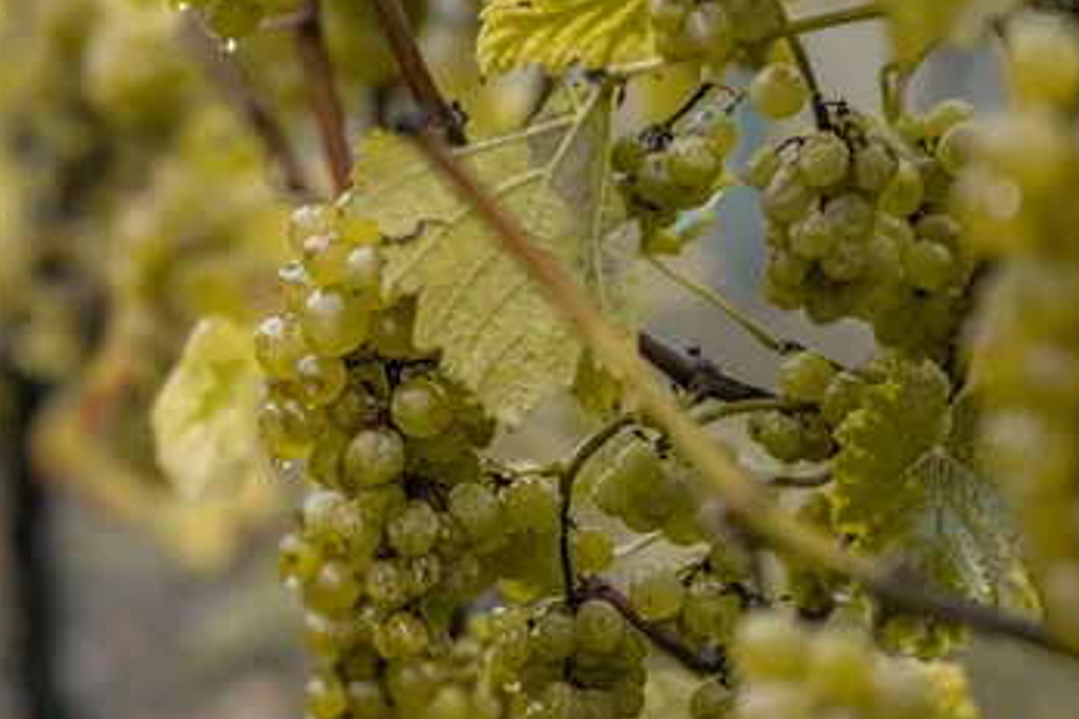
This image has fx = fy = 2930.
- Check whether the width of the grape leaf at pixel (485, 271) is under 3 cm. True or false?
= False
